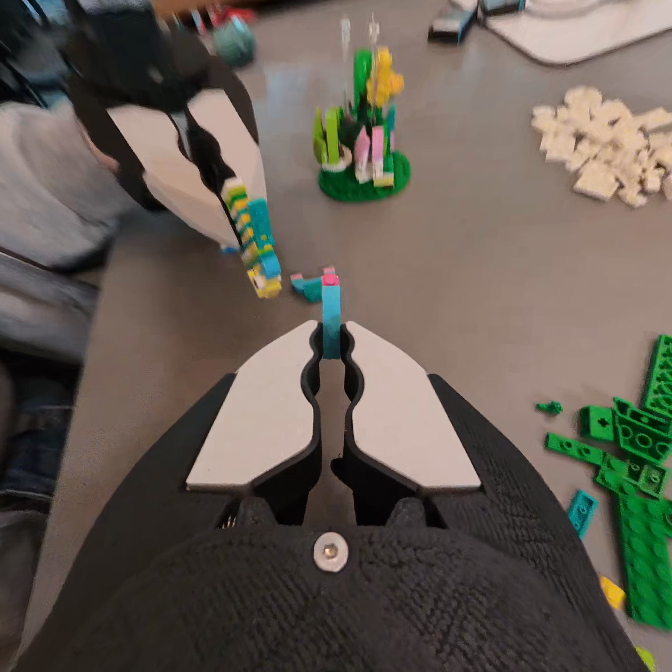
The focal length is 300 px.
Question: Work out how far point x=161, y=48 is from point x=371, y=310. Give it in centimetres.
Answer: about 19.7 cm

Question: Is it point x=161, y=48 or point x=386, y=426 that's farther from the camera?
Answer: point x=161, y=48

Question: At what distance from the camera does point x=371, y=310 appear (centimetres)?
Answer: about 20.7 cm

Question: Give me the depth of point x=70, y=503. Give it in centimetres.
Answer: about 17.4 cm

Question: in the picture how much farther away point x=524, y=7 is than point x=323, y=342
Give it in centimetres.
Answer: about 20.8 cm

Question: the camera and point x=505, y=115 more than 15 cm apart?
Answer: yes

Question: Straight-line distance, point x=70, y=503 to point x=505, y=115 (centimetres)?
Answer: about 44.4 cm

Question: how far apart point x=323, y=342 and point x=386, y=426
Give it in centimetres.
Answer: about 6.3 cm

